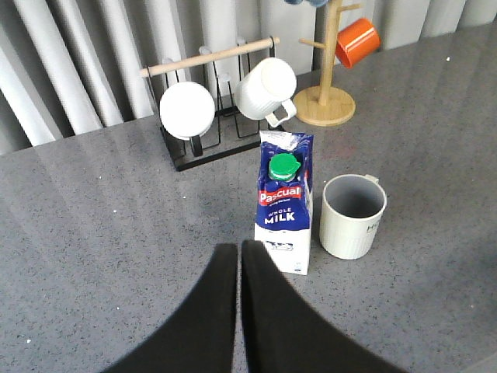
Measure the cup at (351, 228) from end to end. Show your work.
True size ≈ 11.9 cm
Edges: (348, 258), (357, 175)
Size in the image = √((357 − 348)² + (258 − 175)²) = 83 px
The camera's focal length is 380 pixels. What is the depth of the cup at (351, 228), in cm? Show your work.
Distance from the camera = focal length × true size ÷ size in the image = 380 × 11.9 ÷ 83 = 54.5 cm
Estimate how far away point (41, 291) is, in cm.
54.2
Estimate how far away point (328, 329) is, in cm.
6.9
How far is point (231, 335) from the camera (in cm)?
7.7
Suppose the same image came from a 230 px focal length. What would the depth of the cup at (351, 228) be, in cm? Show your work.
Distance from the camera = focal length × true size ÷ size in the image = 230 × 11.9 ÷ 83 = 33.0 cm
